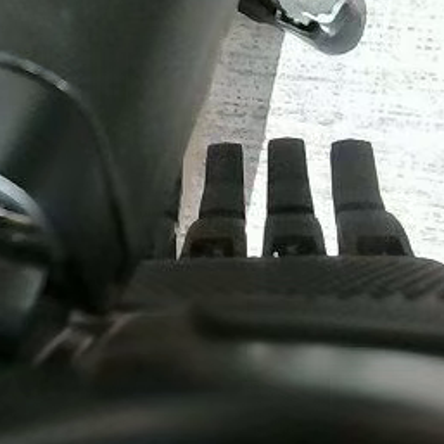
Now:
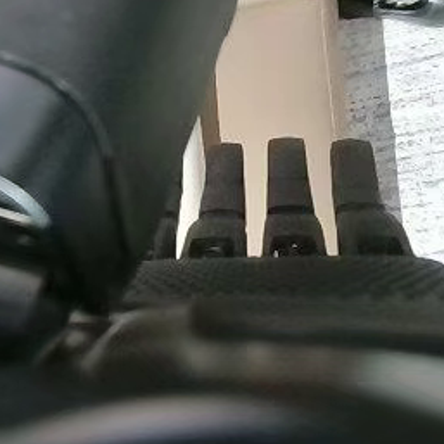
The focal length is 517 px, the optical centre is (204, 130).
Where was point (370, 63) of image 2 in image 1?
[263, 69]
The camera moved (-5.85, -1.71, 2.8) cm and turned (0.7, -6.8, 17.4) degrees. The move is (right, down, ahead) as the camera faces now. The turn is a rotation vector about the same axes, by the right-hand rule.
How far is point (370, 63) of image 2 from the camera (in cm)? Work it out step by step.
In image 1: (263, 69)
Lens distortion: small
Without the rotation = (263, 69) rotated by (-0.7, 6.8, -17.4) degrees = (305, 50)
Parallax in x = 305 - 370 = -65 px
Pixels from centre = 305 - 204 = 101 px
Depth = (focal length × move right - pixels from centre × move ahead) / parallax = (517 × (-5.85) - 101 × 2.8) / (-65) = (-3024.45 - 282.8) / (-65) = -3307.25 / (-65) = 50.9 cm
